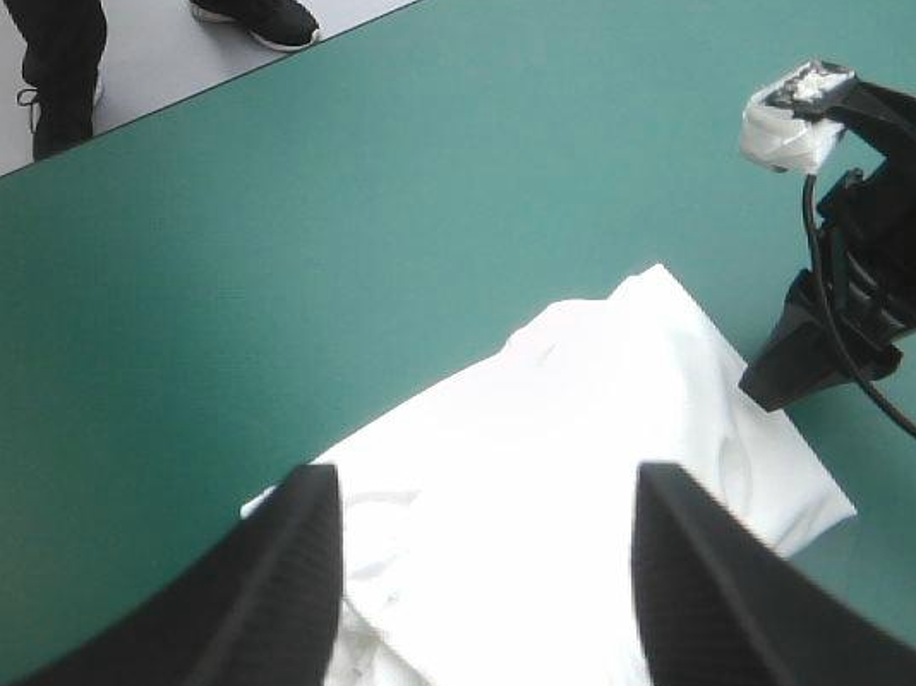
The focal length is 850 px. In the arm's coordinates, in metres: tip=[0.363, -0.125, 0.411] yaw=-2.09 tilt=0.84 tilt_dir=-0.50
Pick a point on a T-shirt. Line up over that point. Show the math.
T-shirt: pixel (594, 494)
Spot straight below the gripper: (516, 676)
Gap right in the picture ≈ 0.045 m
Gap up in the picture ≈ 0.086 m
Picture right, in the arm's axes = (cos(yaw), sin(yaw)) = (cos(-2.09), sin(-2.09)) = (-0.496, -0.868)
Picture up, in the arm's axes = (-sin(yaw), cos(yaw)) = (0.868, -0.496)
Move = gap right · picture right + gap up · picture up = 0.045 · (-0.496, -0.868) + 0.086 · (0.868, -0.496) = (0.052, -0.082) m
New position = tip + move = (0.363, -0.125) + (0.052, -0.082) = (0.415, -0.207) m
Length of the move = √(0.052² + (-0.082)²) = 0.097 m
Lined up before the move (within 0.02 m)? 0.097 ≥ 0.02, so no
